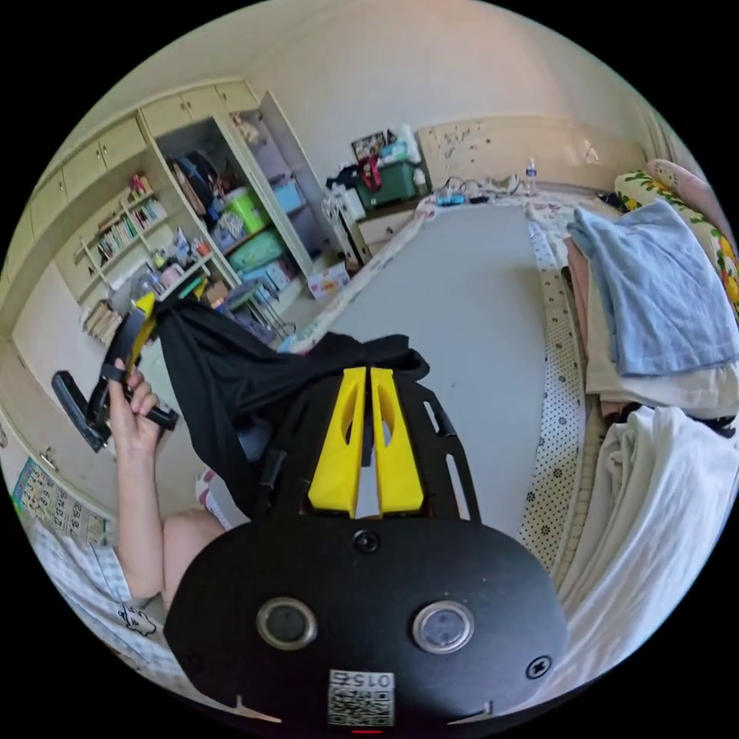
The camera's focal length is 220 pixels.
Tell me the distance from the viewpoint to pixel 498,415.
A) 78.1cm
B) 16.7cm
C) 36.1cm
C
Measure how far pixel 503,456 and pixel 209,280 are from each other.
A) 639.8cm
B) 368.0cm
B
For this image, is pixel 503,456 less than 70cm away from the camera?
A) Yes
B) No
A
